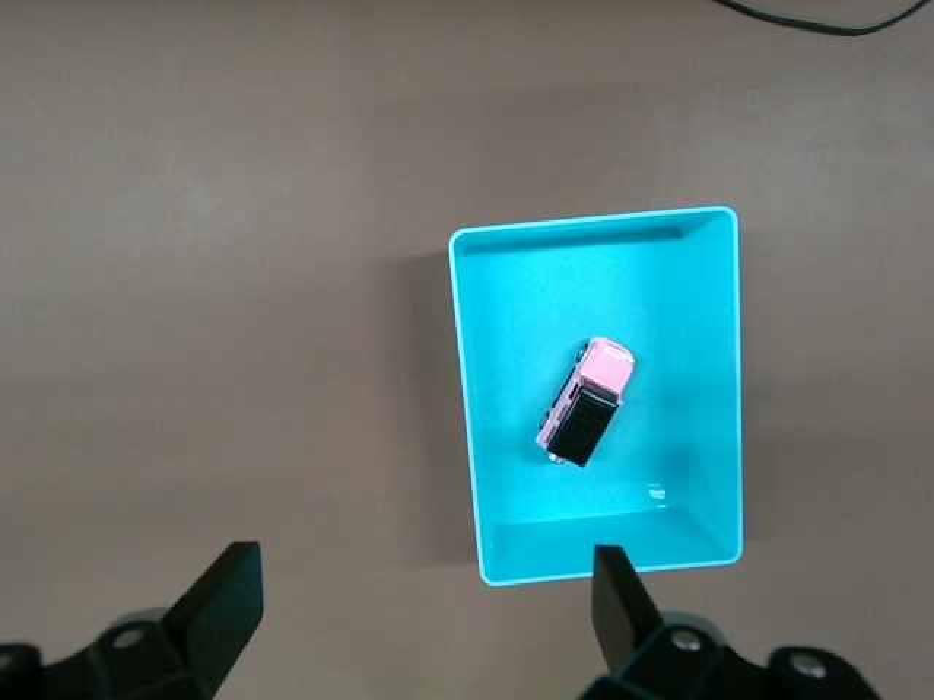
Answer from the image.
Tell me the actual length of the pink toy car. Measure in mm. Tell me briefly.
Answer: close to 133mm
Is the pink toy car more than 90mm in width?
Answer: No
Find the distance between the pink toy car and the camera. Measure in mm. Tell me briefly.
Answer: 544mm, roughly.
